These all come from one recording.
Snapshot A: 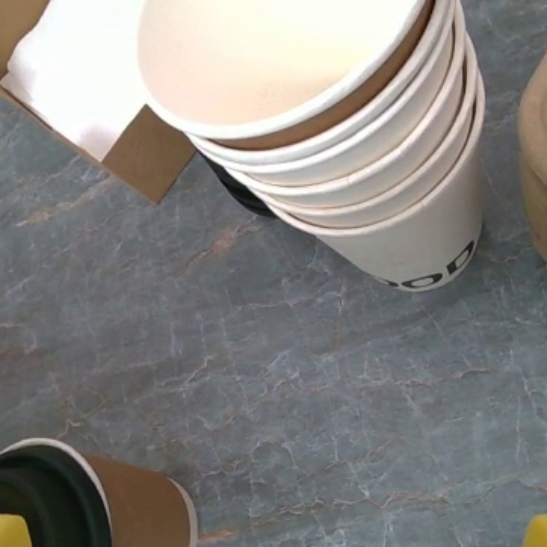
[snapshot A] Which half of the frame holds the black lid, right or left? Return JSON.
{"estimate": "left"}
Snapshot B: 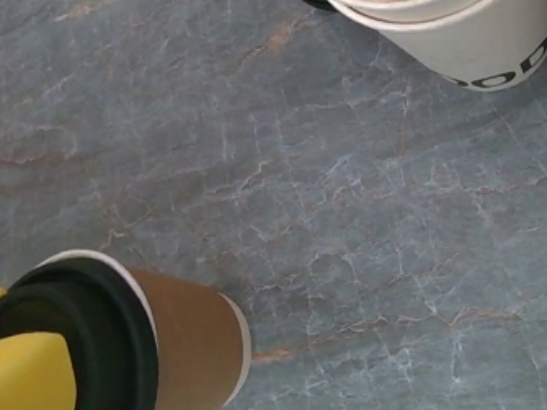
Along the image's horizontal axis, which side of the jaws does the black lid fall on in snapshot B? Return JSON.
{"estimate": "left"}
